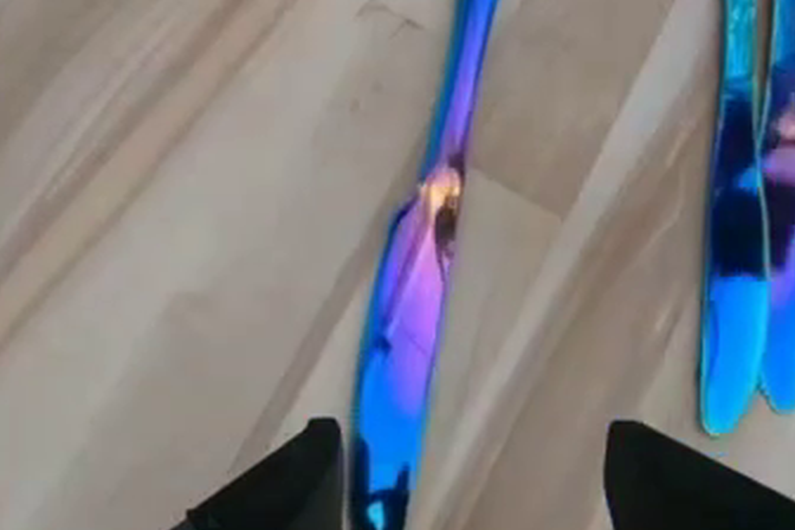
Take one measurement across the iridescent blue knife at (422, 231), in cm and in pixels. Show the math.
Physical size ≈ 1.8 cm
Opposite edges: (391, 225), (454, 237)
Size in the image = √((454 - 391)² + (237 - 225)²) = 64 px
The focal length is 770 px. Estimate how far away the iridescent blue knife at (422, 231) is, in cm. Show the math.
Distance = focal length × physical size / size in the image = 770 × 1.8 / 64 = 21.7 cm
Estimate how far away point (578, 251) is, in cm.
22.9
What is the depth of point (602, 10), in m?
0.25
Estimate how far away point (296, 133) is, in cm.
22.6
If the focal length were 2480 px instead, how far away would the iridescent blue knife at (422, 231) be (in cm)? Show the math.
Distance = focal length × physical size / size in the image = 2480 × 1.8 / 64 = 69.8 cm
